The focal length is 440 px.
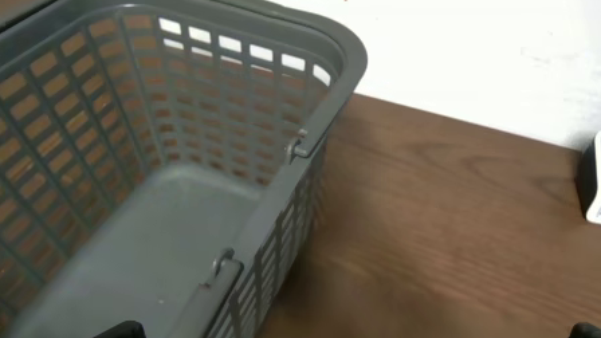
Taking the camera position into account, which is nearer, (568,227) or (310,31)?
(310,31)

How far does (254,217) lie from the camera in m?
0.275

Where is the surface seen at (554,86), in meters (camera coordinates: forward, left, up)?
(0.637, -0.393, 0.129)

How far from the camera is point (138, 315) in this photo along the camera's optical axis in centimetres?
50.0

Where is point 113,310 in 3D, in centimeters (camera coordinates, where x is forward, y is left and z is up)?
(50.4, 20.7, -15.9)

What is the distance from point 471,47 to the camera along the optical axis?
2.134 feet

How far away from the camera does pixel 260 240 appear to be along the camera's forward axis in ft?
0.868

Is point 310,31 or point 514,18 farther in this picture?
point 514,18

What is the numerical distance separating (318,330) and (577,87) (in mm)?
525

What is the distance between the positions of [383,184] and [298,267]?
0.607 ft

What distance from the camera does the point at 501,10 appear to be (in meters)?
0.598

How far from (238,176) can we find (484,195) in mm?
362

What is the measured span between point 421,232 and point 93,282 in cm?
41.3

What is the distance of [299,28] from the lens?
41.3 centimetres

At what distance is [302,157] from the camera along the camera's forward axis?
1.003 ft

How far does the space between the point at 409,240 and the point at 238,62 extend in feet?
1.029

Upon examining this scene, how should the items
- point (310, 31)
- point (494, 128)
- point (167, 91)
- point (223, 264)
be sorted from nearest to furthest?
point (223, 264), point (310, 31), point (167, 91), point (494, 128)

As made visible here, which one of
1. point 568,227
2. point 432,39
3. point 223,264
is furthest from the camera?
point 432,39

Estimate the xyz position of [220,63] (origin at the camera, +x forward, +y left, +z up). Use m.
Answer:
(0.485, 0.083, 0.112)

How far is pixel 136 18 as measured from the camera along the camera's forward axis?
49.8 cm

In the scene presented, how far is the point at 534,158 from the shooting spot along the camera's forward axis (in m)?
0.675

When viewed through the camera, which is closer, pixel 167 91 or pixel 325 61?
pixel 325 61

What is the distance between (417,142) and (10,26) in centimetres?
53.4
